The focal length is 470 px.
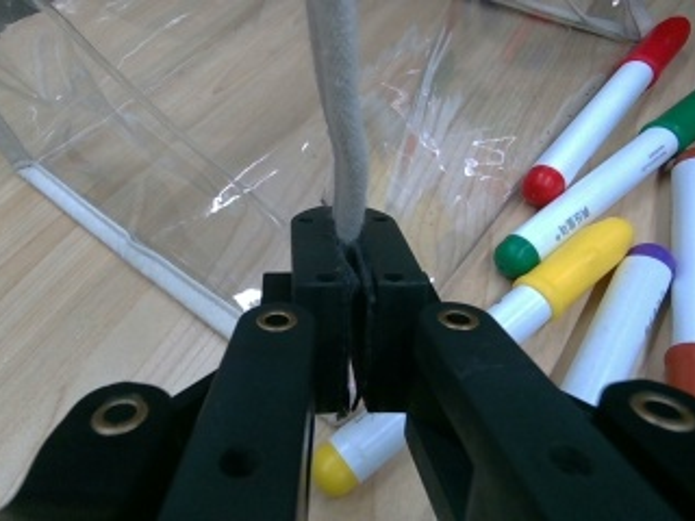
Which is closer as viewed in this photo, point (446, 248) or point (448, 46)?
point (446, 248)

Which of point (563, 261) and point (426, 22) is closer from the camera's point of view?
point (563, 261)

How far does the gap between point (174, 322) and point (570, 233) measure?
149 mm

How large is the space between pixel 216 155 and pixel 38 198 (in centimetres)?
8.7

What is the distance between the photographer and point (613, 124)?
0.209m

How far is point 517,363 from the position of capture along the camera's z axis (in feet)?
0.222

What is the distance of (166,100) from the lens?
0.248 metres

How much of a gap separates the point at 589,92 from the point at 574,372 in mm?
151

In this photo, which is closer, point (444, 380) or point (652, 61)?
point (444, 380)

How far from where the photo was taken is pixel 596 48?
0.834 feet

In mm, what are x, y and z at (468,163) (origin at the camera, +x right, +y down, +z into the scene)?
(52, -42, 212)

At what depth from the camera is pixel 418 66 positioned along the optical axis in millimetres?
254

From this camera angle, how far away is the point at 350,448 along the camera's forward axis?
133mm

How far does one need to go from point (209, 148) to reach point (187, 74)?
67mm

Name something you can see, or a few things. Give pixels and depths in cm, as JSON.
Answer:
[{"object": "yellow-capped marker", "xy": [574, 268], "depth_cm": 16.3}]

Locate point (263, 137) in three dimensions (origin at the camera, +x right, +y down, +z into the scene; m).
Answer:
(-0.041, -0.060, 0.227)

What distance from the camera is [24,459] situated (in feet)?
0.477

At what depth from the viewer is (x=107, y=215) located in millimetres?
203
